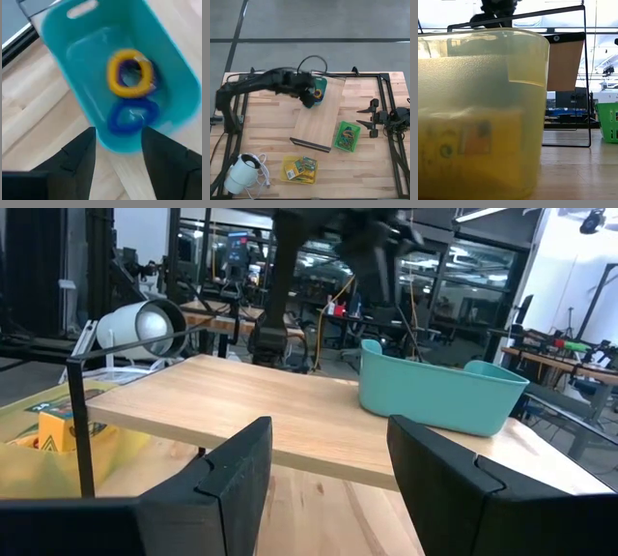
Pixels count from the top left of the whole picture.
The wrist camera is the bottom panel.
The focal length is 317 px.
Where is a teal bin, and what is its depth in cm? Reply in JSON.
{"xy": [439, 397], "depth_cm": 29.4}
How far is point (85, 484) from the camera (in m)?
0.26
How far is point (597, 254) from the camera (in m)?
3.33
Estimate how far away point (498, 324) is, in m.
4.28
